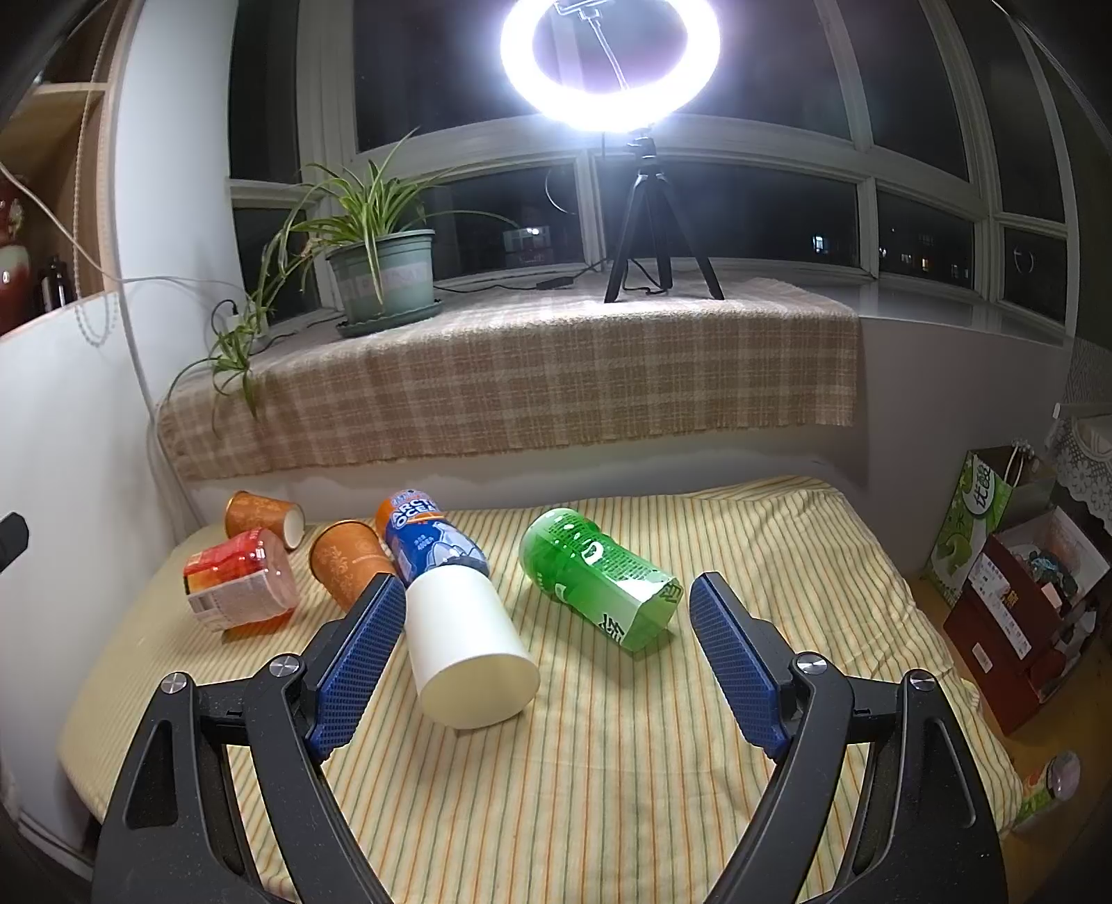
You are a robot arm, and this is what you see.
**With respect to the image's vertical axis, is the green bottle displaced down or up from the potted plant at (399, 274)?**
Down

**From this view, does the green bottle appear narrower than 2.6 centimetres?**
No

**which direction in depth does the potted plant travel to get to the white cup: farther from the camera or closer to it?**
Closer

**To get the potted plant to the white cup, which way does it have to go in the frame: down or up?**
Down

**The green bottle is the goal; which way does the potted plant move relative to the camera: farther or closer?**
Closer

